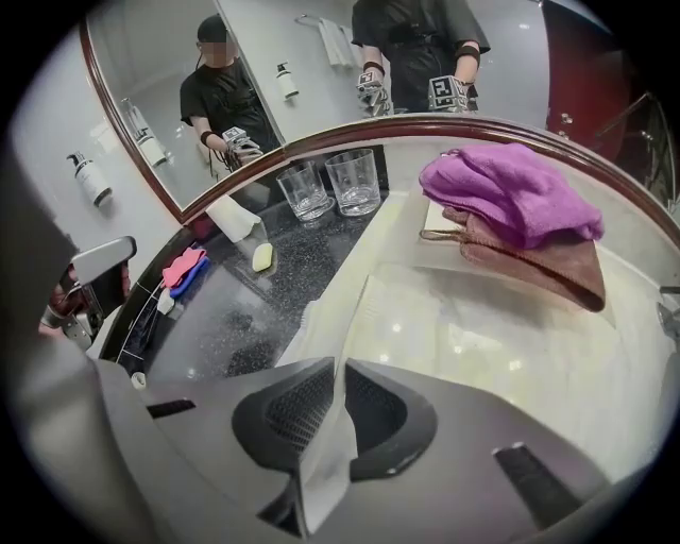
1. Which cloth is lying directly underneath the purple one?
The brown cloth
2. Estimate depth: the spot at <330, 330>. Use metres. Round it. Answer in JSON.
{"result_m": 0.16}
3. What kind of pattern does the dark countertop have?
The dark countertop is speckled with small lighter flecks.
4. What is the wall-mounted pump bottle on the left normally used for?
Dispensing soap or lotion
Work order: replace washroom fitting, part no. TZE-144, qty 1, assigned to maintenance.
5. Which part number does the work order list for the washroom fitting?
The work order lists part number TZE-144.
